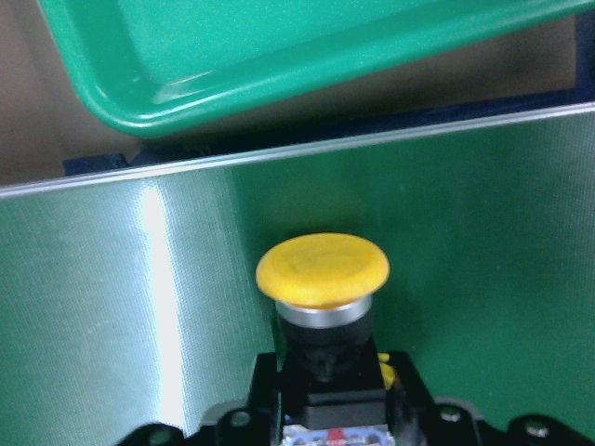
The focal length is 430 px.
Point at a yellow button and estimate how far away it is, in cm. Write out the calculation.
Position in the image: (321, 271)
Edges: (257, 271), (389, 271)
Span in pixels = 389 - 257 = 132 px
Real span ≈ 4.1 cm
Depth = focal length · real span / span in pixels = 430 · 4.1 / 132 = 13.4 cm
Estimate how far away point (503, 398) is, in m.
0.165
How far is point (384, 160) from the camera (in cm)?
14.0
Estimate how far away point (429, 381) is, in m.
0.162
